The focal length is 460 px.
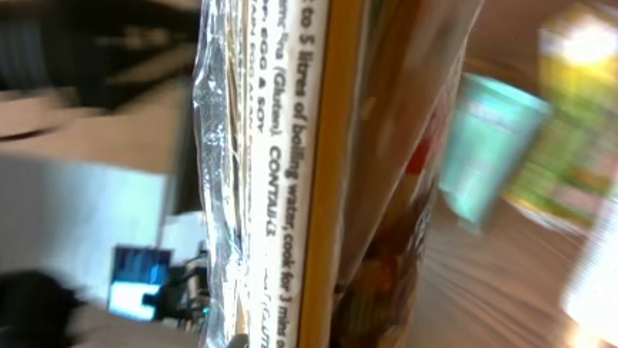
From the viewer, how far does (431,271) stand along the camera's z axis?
0.494 metres

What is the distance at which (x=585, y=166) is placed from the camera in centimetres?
30.6

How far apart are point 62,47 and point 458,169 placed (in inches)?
13.24

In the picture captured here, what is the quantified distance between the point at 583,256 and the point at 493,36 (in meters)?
0.234

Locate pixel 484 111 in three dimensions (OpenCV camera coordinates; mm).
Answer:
(156, -55, 424)

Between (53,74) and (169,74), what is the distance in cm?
6.6

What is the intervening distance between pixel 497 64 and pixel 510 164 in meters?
0.106

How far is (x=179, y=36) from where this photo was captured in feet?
0.871

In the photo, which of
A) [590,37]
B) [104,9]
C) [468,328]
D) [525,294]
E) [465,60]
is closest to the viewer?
[104,9]

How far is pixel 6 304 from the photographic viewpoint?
0.368 metres

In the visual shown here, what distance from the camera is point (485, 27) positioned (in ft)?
1.574

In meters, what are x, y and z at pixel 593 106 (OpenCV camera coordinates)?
(0.171, -0.041, 0.289)

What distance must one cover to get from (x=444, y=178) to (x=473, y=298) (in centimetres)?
11.4

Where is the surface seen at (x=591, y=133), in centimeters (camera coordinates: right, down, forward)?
(17.4, -2.5, 29.5)

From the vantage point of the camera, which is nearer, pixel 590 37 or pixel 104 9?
pixel 104 9

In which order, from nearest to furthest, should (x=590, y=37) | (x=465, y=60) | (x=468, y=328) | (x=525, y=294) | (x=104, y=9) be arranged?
(x=104, y=9) → (x=590, y=37) → (x=525, y=294) → (x=468, y=328) → (x=465, y=60)

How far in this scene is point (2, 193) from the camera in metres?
2.467

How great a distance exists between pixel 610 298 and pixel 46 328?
40.5 centimetres

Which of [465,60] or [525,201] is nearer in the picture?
[525,201]

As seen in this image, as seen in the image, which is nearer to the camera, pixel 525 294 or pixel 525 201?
pixel 525 201

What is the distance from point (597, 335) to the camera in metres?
0.265

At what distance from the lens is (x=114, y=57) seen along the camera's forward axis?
251 millimetres

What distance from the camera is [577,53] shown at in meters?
0.301
